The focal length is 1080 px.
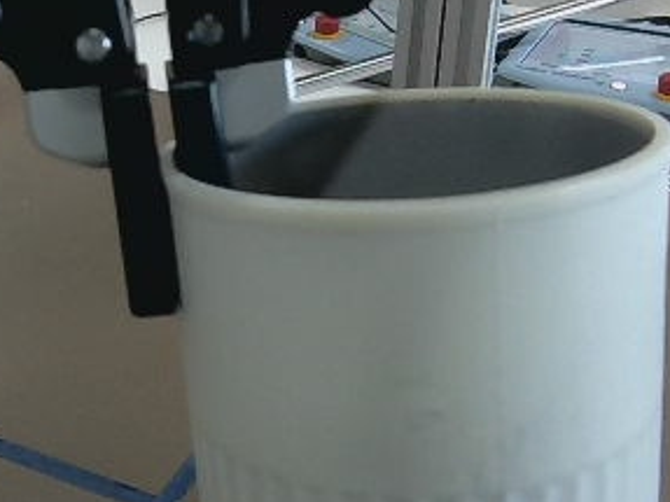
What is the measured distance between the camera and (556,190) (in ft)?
0.503

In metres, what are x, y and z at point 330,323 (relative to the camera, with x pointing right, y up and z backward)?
(-0.001, -0.010, -0.156)

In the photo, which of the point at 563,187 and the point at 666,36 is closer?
the point at 563,187

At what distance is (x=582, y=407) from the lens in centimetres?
16.8

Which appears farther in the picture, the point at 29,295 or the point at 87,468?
the point at 29,295

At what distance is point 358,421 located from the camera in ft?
0.529

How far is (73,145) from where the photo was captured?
0.163 meters

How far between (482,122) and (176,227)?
70 millimetres

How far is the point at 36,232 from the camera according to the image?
25.28 inches

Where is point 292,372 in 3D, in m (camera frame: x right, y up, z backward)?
(-0.006, -0.018, -0.161)

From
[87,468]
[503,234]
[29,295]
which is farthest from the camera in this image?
[29,295]

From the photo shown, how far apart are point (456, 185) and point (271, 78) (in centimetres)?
6.3

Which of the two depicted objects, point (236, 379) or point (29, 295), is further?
point (29, 295)

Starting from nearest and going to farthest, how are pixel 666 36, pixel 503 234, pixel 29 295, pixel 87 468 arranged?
pixel 503 234
pixel 87 468
pixel 29 295
pixel 666 36

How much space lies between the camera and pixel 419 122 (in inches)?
8.25

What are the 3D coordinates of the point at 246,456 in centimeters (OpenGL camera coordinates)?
(-1.4, -3.3, -17.3)

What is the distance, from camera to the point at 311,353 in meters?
0.159

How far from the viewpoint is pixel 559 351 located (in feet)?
0.530

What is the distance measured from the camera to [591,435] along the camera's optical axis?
170 mm

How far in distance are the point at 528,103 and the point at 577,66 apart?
955mm

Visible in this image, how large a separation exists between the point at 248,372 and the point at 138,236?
1.08 inches

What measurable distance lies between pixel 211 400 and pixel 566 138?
79 mm

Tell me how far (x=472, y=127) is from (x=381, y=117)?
0.017 m
